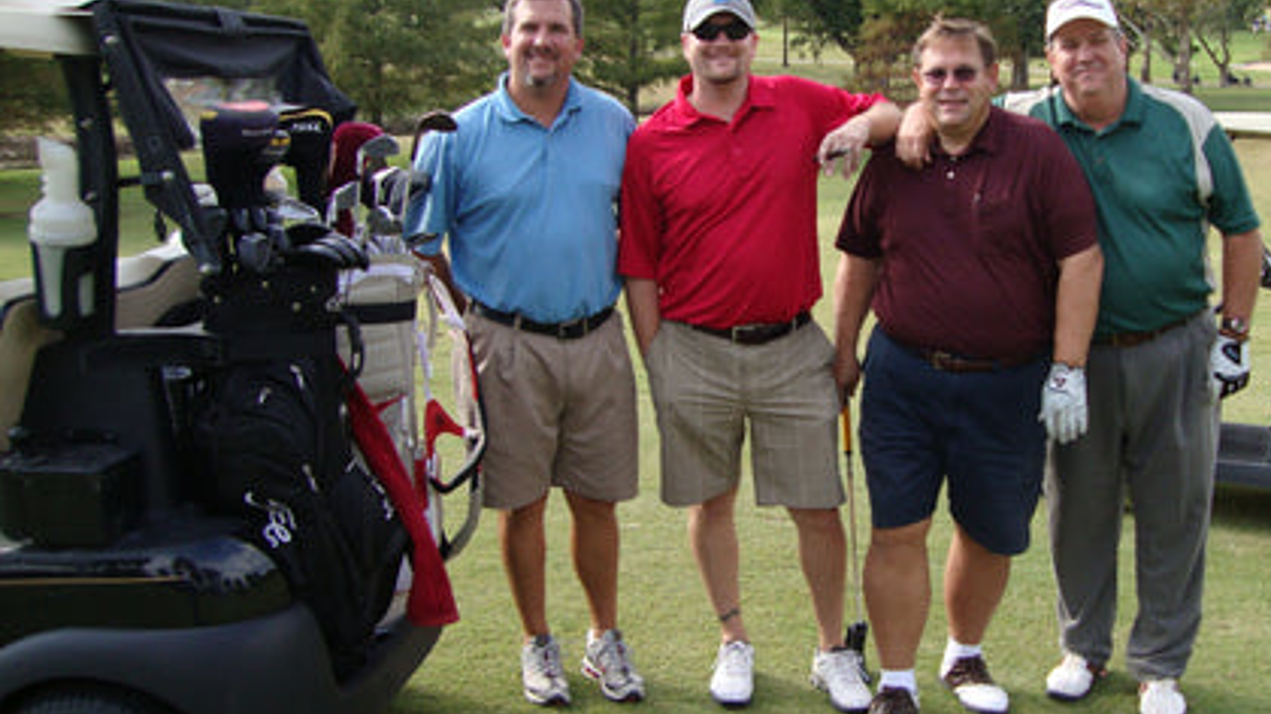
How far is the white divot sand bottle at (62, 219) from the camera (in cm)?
265.6
